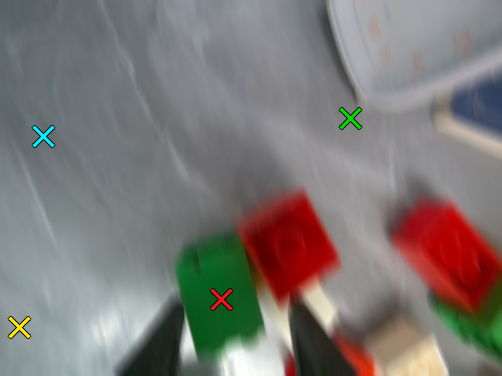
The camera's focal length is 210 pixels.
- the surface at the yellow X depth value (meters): 0.103
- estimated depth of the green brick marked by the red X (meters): 0.090
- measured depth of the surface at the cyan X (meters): 0.110
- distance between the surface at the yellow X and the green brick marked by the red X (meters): 0.111
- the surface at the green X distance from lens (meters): 0.140
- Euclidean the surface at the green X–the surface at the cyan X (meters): 0.182
